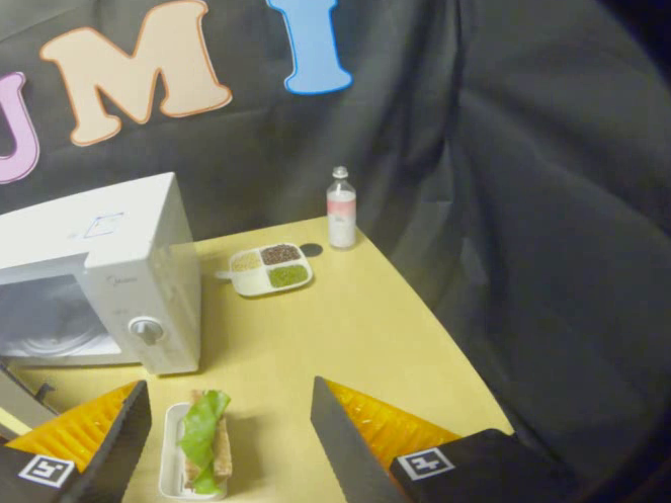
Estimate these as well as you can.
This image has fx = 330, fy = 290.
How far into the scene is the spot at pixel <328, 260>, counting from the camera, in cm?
~66.8 centimeters
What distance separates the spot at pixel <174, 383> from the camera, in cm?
~39.3 centimeters
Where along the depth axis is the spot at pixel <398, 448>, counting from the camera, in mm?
~88 millimeters
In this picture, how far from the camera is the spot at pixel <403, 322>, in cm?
~50.8 centimeters
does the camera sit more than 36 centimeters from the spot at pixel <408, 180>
yes
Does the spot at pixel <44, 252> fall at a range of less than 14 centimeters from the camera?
no
